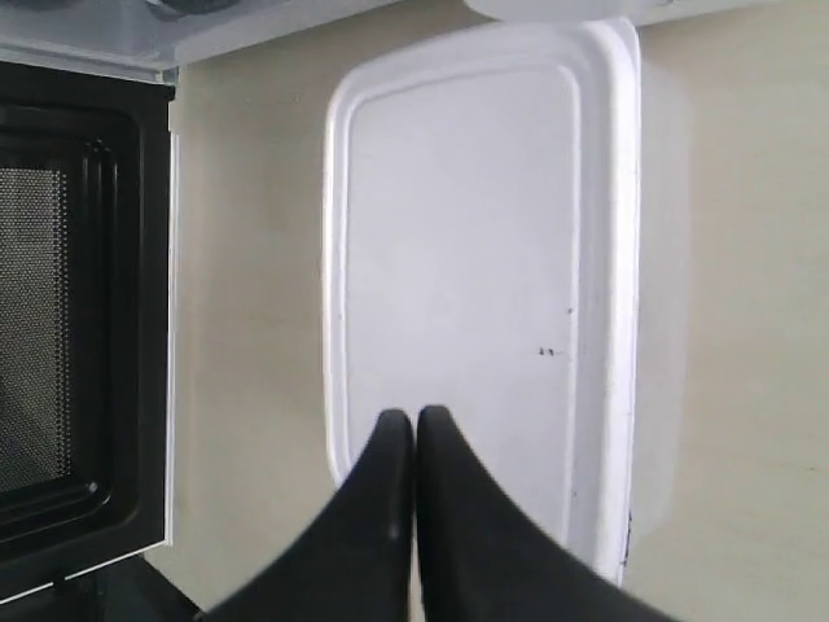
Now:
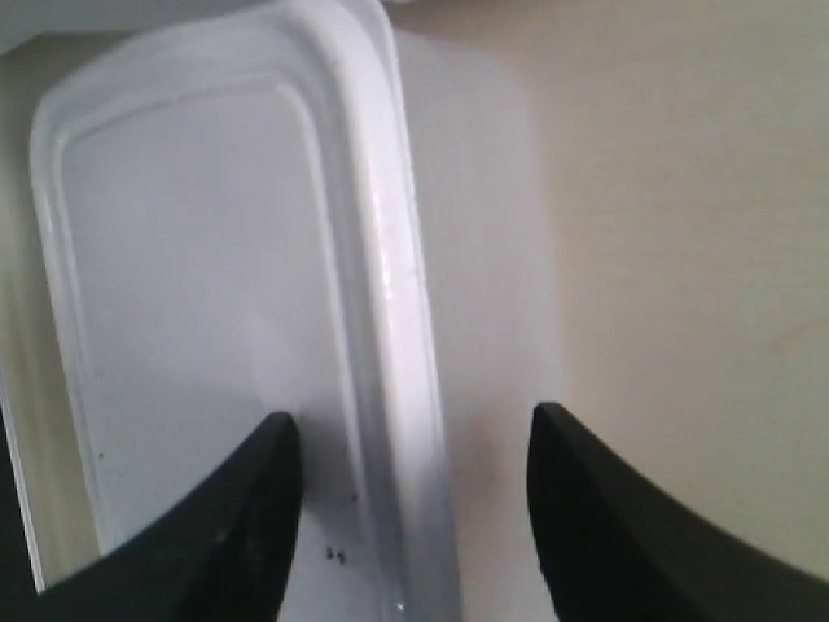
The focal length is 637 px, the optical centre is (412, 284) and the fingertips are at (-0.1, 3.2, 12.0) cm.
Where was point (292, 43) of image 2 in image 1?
[574, 42]
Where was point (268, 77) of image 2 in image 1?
[551, 61]
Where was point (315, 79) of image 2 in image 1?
[587, 63]
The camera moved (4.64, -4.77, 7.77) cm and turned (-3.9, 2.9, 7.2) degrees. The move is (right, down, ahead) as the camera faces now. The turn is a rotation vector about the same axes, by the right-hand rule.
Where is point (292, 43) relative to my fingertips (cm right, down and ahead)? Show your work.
In image 1: (574, 42)
Lens distortion: small
Without the rotation = (574, 42) rotated by (3.9, -2.9, -7.2) degrees = (510, -23)
Disparity in x = 510 - 292 = 218 px
Pixels from centre = 510 - 412 = 98 px
Depth = (focal length * move right - pixels from centre * move ahead) / disparity = (637 * 4.64 - 98 * 7.77) / 218 = (2955.68 - 761.46) / 218 = 2194.22 / 218 = 10.1 cm
Right of the camera = (x - centre x) * depth / focal length = (292 - 412) * 10.1 / 637 = -1.9 cm
Down from the camera = (y - centre y) * depth / focal length = (43 - 284) * 10.1 / 637 = -3.8 cm
Offset = (right, down, depth) - fingertips = (-1.9, -3.8, 10.1) - (-0.1, 3.2, 12.0) = (-1.8, -7.0, -1.9) cm
Between the fingers? no
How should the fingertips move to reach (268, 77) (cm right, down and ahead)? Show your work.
In image 1: (551, 61)
Lens distortion: small
Without the rotation = (551, 61) rotated by (3.9, -2.9, -7.2) degrees = (489, -1)
Disparity in x = 489 - 268 = 221 px
Pixels from centre = 489 - 412 = 77 px
Depth = (focal length * move right - pixels from centre * move ahead) / disparity = (637 * 4.64 - 77 * 7.77) / 221 = (2955.68 - 598.29) / 221 = 2357.39 / 221 = 10.7 cm
Right of the camera = (x - centre x) * depth / focal length = (268 - 412) * 10.7 / 637 = -2.4 cm
Down from the camera = (y - centre y) * depth / focal length = (77 - 284) * 10.7 / 637 = -3.5 cm
Offset = (right, down, depth) - fingertips = (-2.4, -3.5, 10.7) - (-0.1, 3.2, 12.0) = (-2.3, -6.7, -1.3) cm
Between the fingers? no
